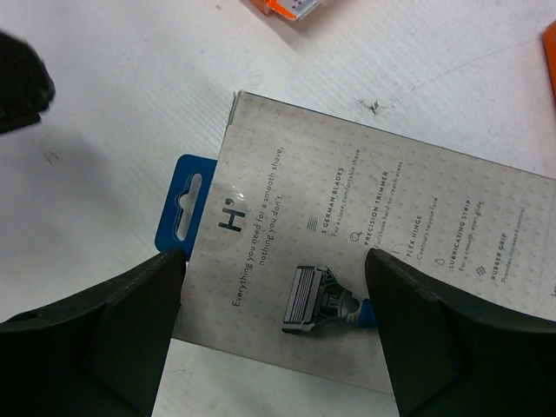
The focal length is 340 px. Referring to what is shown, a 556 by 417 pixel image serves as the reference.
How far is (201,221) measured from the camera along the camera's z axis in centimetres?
14.9

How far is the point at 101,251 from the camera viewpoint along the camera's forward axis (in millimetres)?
193

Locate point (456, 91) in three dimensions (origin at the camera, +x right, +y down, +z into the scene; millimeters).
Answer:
(102, -65, 192)

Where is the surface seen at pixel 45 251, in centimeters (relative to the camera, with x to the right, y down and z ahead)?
(-13.2, 2.5, 19.4)

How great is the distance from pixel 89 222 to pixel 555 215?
0.236m

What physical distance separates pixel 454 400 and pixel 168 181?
0.167 m

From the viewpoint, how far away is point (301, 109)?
0.501 ft

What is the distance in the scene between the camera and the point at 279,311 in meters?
0.149

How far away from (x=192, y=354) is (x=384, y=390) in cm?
10.2

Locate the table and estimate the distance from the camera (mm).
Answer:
(105,104), 198 mm

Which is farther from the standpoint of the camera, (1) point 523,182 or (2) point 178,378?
(2) point 178,378

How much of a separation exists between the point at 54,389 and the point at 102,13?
21.1 centimetres

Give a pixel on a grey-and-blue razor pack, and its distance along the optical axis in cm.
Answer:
(365, 200), 15.2 cm

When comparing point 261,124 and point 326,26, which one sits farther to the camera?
point 326,26

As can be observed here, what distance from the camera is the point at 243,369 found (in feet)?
0.615

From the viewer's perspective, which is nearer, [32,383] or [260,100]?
[32,383]

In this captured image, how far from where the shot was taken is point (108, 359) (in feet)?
0.273

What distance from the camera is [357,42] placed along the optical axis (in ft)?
0.640

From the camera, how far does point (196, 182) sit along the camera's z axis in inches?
6.66
